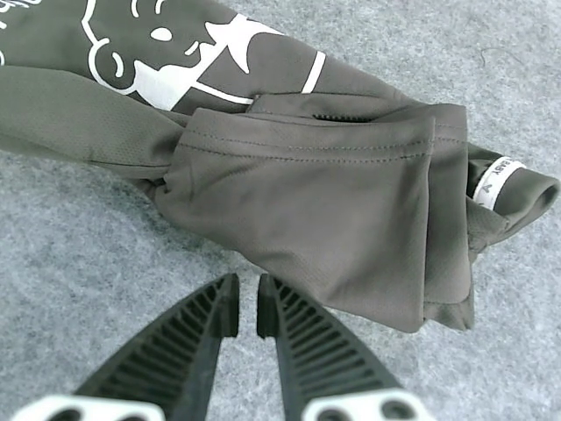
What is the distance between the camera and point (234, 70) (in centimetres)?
20.2

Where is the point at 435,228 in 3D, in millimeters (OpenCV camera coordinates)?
(68, 9, 170)

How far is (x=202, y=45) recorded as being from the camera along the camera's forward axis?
0.203 metres

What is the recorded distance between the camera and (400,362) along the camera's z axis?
0.189 metres

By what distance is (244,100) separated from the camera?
200 mm

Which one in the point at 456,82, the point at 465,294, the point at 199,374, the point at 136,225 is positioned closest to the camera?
the point at 199,374

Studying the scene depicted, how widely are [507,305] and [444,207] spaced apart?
0.077m

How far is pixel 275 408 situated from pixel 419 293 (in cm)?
7.9

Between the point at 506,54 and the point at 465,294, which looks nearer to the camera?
the point at 465,294

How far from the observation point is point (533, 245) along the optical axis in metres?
0.219

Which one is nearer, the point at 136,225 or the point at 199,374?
the point at 199,374

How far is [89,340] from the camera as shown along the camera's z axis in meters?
0.171

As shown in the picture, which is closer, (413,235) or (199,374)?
(199,374)

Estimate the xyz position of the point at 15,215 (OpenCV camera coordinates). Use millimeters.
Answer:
(-119, 4, 183)

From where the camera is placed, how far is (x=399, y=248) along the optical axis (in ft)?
0.559

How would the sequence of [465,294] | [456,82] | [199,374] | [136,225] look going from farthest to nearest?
[456,82]
[136,225]
[465,294]
[199,374]

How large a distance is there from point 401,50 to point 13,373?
26.2cm

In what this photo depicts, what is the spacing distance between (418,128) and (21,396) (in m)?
0.201

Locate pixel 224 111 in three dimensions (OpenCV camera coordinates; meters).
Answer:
(-0.025, -0.047, 0.198)

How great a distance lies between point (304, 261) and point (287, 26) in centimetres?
14.9

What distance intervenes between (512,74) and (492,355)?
17.3cm

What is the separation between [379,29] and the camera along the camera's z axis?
0.823 ft

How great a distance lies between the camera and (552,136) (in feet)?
0.798
